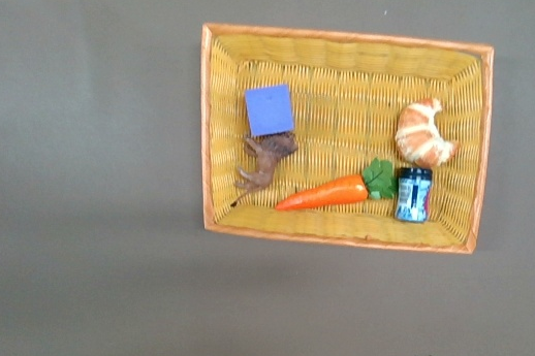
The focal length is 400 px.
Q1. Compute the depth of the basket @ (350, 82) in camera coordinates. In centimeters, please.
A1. Roughly 59.2cm.

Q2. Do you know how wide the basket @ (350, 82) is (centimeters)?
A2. Roughly 39.6cm.

